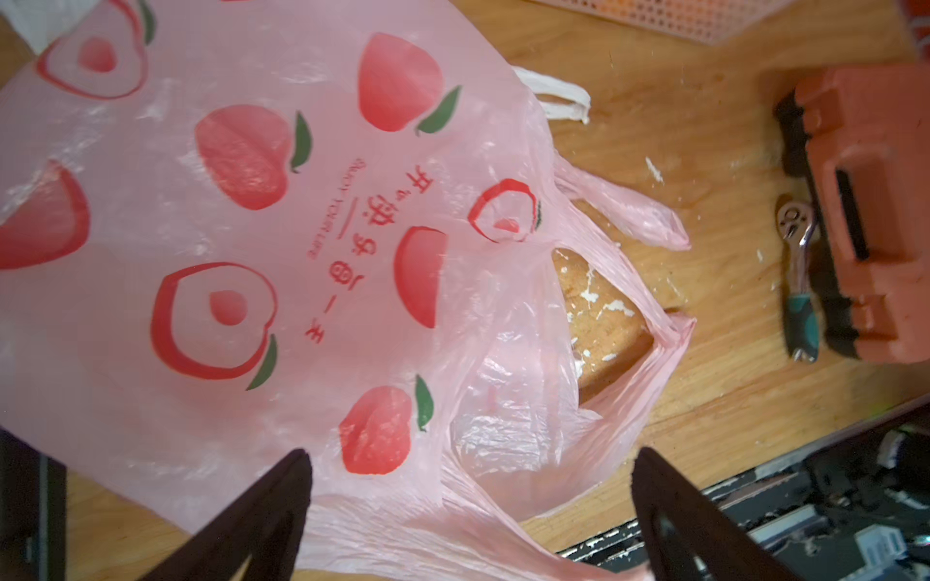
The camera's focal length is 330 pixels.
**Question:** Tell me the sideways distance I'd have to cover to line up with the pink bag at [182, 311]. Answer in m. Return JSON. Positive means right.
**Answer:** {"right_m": -0.162}

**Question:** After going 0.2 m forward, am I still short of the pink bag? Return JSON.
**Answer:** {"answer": false}

